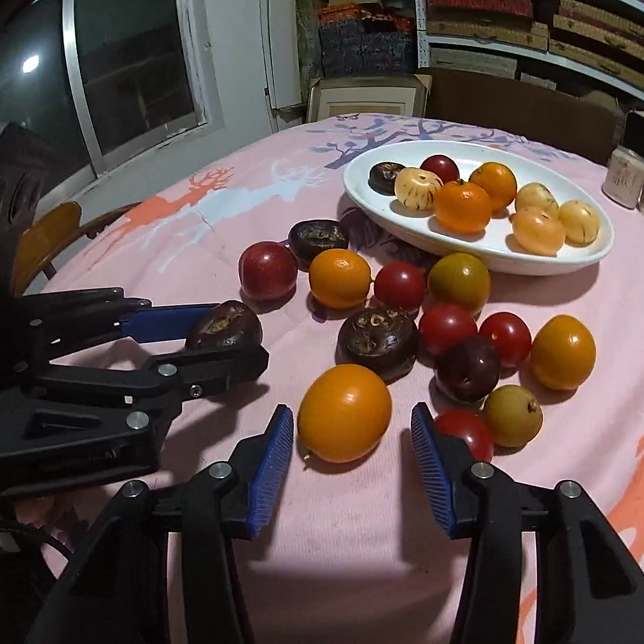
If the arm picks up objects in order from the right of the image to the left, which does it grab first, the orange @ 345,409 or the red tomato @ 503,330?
the red tomato
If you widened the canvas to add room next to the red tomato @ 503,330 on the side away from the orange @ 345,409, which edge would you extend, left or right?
right
